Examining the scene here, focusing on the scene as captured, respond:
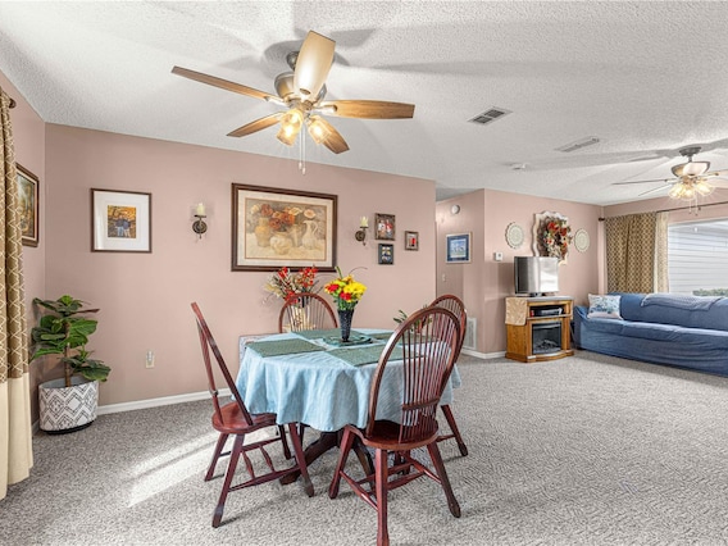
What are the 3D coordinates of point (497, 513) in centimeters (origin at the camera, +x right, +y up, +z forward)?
(67, -119, 185)

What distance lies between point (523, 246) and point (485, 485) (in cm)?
441

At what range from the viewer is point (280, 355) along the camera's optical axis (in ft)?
6.56

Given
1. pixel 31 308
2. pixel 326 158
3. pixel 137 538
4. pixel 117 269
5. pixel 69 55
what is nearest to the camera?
pixel 137 538

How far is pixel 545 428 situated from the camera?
9.43ft

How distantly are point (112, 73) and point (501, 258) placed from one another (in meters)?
4.92

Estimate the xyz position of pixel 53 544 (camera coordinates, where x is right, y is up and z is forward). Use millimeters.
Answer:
(-1359, -1187, 1675)

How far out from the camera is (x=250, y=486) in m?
1.93

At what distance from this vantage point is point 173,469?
2314 millimetres

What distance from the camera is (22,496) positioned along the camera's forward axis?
2.03 m

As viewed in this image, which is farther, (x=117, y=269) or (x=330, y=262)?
(x=330, y=262)

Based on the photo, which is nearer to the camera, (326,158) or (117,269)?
(117,269)

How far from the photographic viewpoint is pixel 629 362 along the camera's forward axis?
5125 mm

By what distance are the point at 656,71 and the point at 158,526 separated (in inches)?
145

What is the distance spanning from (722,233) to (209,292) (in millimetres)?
7060

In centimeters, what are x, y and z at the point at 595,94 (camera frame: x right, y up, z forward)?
(158, 122, 254)

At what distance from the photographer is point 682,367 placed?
184 inches

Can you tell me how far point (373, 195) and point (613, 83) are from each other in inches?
104

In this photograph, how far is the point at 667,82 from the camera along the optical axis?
7.76 feet

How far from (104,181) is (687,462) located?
4843 mm

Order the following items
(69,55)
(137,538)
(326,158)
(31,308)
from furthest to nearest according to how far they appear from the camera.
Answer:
(326,158)
(31,308)
(69,55)
(137,538)

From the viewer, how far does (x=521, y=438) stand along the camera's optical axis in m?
2.69
